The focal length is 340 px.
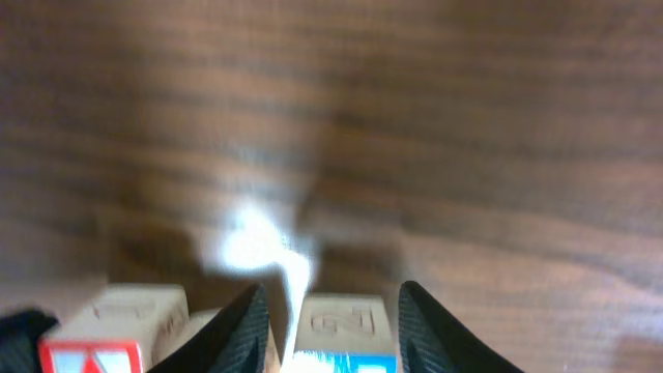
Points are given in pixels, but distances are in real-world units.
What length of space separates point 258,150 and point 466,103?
0.232 feet

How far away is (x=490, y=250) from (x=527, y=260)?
0.014 metres

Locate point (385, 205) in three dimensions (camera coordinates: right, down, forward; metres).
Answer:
(0.020, 0.007, 0.117)

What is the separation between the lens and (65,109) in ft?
0.368

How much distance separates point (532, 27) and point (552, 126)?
0.032 meters

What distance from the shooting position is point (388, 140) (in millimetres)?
112

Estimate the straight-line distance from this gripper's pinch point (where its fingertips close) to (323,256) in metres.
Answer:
0.028

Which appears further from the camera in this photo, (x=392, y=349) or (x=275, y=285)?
(x=275, y=285)

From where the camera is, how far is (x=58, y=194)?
11.8 cm

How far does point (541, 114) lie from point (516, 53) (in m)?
0.022

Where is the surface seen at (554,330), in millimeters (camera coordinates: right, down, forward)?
(85, 54, 125)

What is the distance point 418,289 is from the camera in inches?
3.38

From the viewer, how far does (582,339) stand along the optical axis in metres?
0.125

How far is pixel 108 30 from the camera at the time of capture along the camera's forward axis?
0.351ft

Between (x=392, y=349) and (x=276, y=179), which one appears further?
(x=276, y=179)

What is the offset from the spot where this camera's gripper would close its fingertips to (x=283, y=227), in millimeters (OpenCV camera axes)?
(-16, -20, 24)

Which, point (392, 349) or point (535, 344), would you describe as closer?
point (392, 349)

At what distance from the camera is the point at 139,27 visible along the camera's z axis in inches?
4.20

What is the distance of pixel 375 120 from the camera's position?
11.1 centimetres

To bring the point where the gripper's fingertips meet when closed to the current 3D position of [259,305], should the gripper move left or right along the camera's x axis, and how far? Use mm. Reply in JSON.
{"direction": "left", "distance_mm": 17}

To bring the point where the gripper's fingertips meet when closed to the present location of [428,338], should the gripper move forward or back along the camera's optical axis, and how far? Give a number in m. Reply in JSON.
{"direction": "back", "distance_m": 0.026}

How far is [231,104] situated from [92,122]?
48 mm

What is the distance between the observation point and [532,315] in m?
0.124

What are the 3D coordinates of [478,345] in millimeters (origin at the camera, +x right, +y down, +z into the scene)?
(27, 29, 60)

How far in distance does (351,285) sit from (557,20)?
11.0cm
